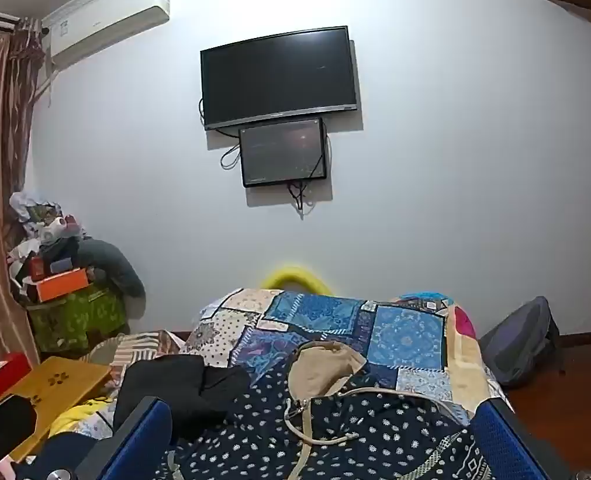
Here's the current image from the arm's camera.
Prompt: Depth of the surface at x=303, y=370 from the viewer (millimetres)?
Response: 590 mm

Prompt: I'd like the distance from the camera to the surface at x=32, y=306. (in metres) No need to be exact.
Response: 1.49 m

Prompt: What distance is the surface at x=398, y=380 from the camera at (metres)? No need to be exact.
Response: 0.73 m

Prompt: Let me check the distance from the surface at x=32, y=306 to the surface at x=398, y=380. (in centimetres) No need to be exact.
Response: 177 cm

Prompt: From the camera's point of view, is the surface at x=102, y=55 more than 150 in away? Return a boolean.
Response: false

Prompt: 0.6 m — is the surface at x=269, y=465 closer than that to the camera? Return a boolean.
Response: true

